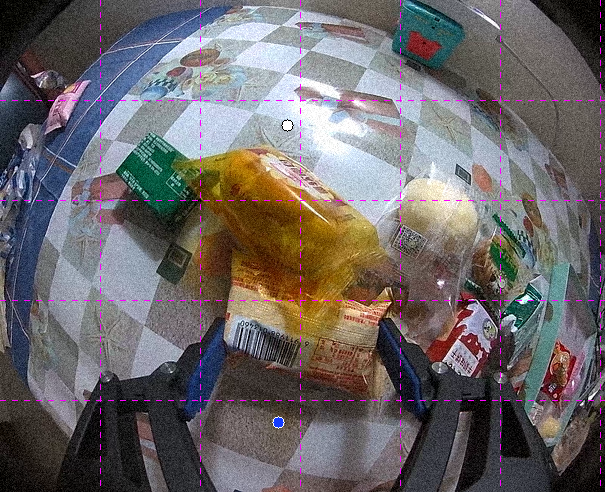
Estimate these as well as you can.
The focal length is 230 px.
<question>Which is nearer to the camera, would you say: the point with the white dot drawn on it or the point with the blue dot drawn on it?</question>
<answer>the point with the blue dot drawn on it</answer>
